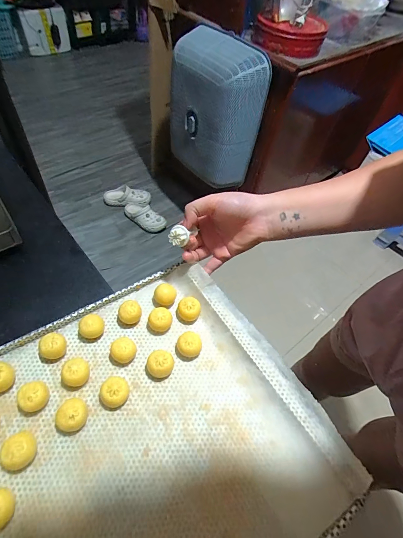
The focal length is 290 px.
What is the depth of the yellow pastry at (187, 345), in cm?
33.5
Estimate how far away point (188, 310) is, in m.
0.350
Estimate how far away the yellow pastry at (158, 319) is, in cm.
35.1
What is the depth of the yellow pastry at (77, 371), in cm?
30.8
